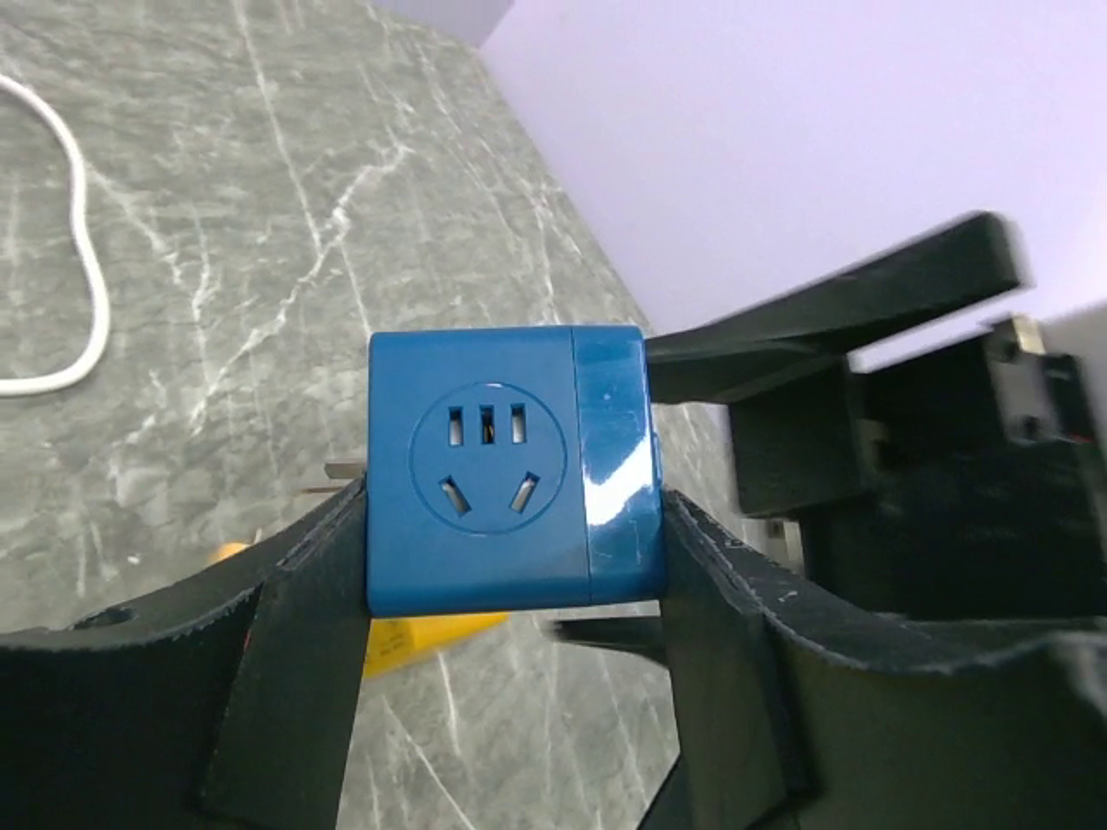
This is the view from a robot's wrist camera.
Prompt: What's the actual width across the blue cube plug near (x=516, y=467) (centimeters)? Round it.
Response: 6 cm.

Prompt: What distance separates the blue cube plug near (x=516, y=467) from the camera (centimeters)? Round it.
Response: 13 cm.

